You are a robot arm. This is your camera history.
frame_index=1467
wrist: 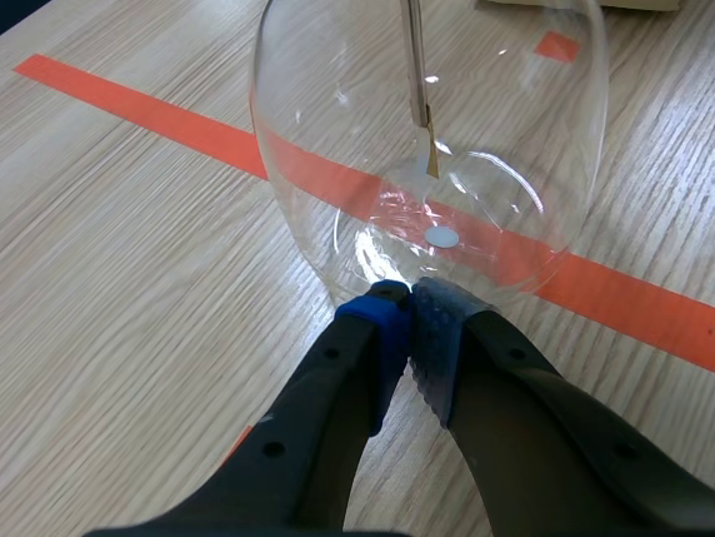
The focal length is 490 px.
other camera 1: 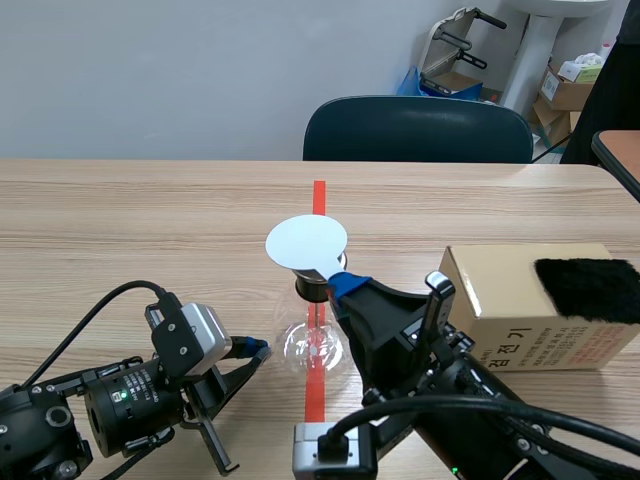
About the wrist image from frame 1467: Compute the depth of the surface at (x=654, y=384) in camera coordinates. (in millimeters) 130 millimeters
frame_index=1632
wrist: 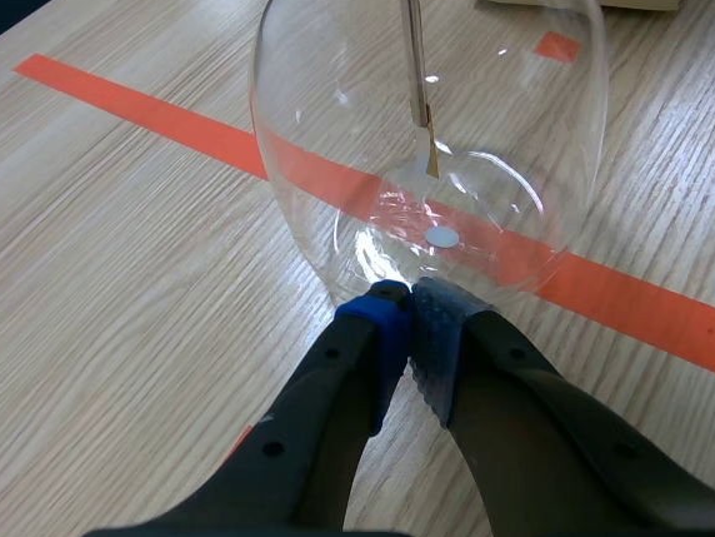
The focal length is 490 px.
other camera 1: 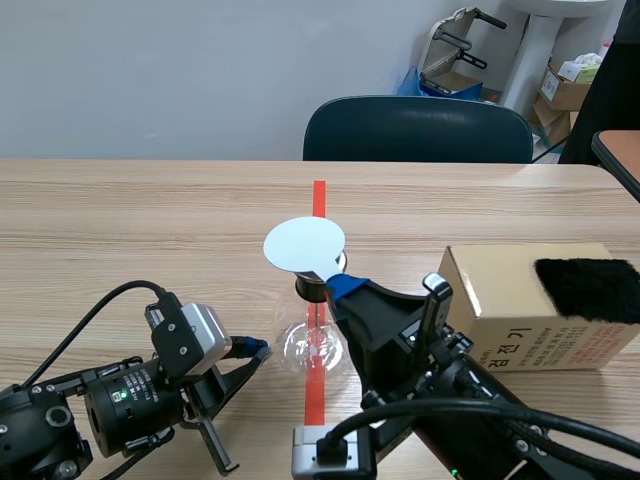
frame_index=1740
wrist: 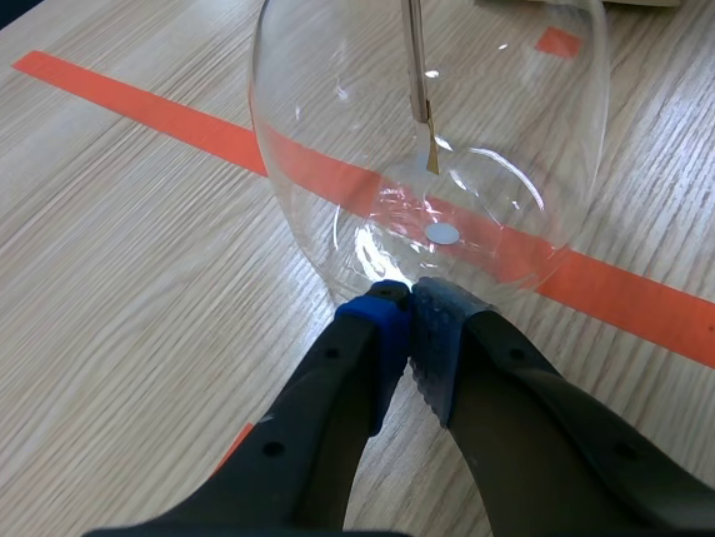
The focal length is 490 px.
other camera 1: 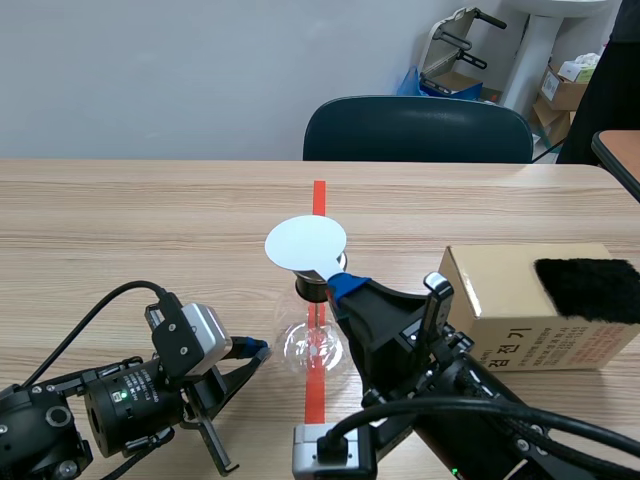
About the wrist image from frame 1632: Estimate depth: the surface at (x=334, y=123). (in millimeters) 222 millimeters
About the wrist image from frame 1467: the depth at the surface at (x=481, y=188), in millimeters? 180 millimeters
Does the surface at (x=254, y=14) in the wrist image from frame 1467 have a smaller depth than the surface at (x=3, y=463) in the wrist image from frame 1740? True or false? false
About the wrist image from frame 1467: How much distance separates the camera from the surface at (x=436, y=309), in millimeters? 107 millimeters
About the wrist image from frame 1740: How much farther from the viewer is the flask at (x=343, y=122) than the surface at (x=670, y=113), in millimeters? 40 millimeters
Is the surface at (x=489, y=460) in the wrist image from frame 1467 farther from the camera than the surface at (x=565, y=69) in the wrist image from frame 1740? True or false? false
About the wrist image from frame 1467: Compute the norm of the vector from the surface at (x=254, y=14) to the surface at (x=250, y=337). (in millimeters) 220 millimeters
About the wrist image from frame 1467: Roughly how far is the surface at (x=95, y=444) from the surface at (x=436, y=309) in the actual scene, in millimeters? 128 millimeters
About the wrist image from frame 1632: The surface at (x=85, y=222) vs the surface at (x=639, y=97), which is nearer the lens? the surface at (x=639, y=97)
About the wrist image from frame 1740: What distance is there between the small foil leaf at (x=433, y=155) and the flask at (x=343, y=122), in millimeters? 49 millimeters
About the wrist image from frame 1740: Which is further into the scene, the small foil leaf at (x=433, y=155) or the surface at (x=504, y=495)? the small foil leaf at (x=433, y=155)
